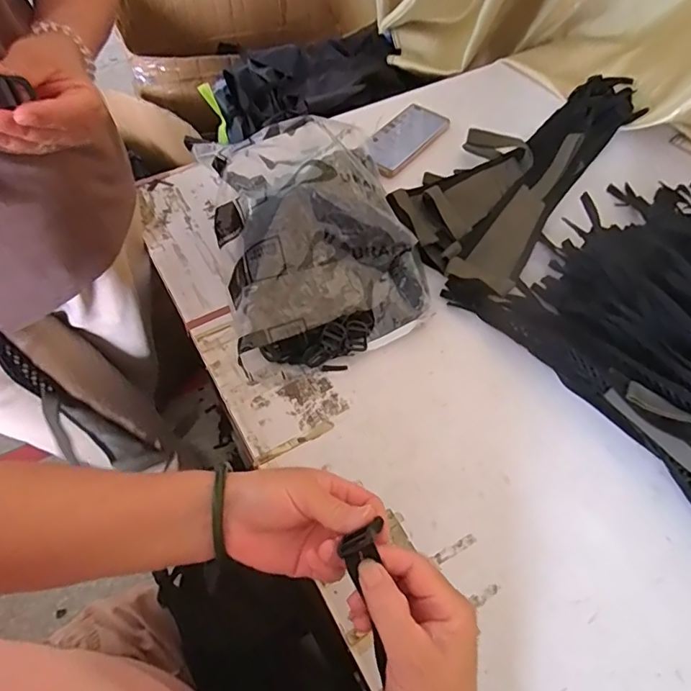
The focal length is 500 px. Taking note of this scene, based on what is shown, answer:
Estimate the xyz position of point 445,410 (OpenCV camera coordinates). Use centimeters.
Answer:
(10.9, 7.1, 53.9)

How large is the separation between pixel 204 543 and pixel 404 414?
254 millimetres

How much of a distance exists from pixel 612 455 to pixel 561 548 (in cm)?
12.1

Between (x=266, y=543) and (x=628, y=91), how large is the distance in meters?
0.843

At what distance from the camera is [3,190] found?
417mm

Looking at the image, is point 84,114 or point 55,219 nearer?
point 84,114

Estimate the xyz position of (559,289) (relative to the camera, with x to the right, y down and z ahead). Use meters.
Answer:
(0.258, -0.067, 0.599)

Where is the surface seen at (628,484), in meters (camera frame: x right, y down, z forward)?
(0.285, 0.140, 0.501)

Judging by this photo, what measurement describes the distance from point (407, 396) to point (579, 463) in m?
0.188

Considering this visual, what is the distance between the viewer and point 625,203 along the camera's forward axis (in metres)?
0.706

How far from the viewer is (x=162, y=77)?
3.816 feet

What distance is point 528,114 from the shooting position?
0.793 meters

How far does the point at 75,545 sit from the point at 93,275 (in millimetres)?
318

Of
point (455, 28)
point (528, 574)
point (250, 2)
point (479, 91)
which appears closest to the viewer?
point (528, 574)

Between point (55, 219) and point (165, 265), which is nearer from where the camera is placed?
point (55, 219)

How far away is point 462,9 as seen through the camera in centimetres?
107.7

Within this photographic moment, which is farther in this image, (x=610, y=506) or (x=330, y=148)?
(x=330, y=148)

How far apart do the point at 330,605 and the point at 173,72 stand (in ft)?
3.894

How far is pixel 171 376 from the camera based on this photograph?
52.80 inches

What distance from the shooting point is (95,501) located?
0.336 metres

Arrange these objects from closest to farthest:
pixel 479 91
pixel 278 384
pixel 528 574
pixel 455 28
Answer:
1. pixel 528 574
2. pixel 278 384
3. pixel 479 91
4. pixel 455 28

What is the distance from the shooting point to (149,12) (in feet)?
4.793

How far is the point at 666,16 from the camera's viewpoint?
789 millimetres
